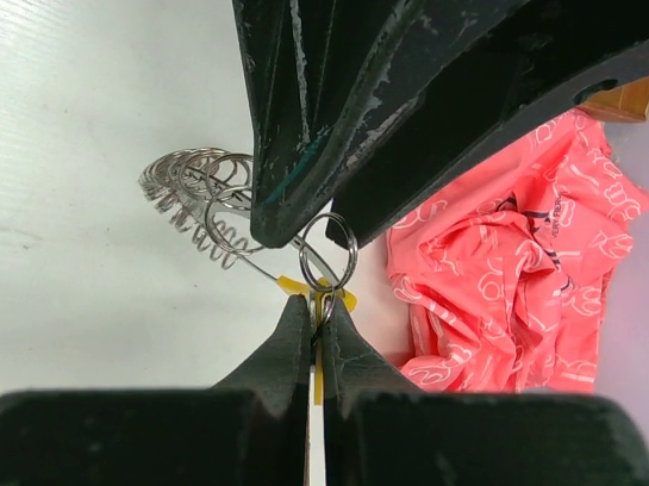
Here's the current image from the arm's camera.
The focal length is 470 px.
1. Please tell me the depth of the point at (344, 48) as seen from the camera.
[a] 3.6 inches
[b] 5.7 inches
a
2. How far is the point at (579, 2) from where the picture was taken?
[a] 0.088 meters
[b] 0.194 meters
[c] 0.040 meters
a
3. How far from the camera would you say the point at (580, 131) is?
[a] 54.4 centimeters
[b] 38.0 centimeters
a
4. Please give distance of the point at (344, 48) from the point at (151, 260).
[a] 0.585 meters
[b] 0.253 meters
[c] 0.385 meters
b
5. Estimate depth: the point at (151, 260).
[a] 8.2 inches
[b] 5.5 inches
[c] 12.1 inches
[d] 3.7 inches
c
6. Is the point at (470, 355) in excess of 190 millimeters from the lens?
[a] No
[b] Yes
b
